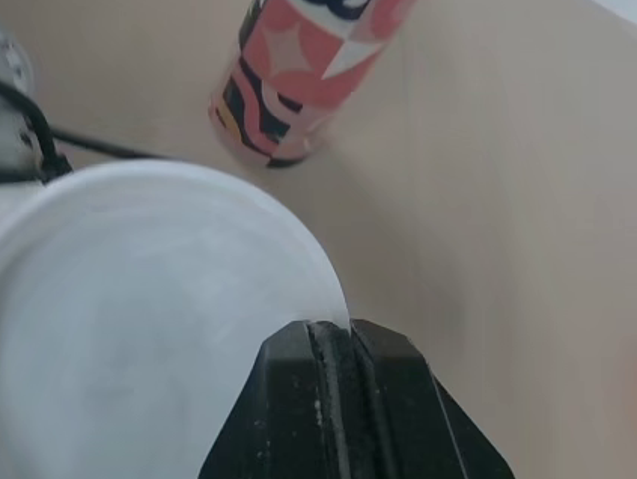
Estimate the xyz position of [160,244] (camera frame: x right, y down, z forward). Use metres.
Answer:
(-0.028, 0.001, 0.104)

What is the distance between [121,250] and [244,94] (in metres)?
0.209

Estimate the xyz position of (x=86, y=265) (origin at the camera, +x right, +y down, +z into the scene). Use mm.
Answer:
(-39, 4, 98)

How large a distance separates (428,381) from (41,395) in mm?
61

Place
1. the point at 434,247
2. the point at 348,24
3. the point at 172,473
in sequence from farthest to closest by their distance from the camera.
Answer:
the point at 434,247 > the point at 348,24 > the point at 172,473

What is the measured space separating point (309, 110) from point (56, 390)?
0.741 feet

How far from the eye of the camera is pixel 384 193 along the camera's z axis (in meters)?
0.366

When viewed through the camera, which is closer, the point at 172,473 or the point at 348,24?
the point at 172,473

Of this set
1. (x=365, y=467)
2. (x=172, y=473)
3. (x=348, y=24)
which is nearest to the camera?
(x=365, y=467)

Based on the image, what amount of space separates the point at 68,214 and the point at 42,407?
31 mm

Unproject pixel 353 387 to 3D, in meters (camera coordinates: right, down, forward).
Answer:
(0.004, 0.018, 0.072)

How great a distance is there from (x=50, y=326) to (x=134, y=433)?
0.023m

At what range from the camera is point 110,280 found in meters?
0.100

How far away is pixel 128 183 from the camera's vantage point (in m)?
0.098

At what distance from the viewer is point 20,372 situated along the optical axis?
0.291 ft

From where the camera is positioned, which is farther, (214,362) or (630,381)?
(630,381)

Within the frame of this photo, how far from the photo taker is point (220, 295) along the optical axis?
107 millimetres

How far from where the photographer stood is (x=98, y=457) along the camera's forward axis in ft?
0.300

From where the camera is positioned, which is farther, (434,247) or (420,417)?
(434,247)

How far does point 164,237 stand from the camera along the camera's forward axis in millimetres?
105

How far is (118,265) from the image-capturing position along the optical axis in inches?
3.98

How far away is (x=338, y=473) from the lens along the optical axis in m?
0.059

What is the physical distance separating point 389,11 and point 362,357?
0.209 m
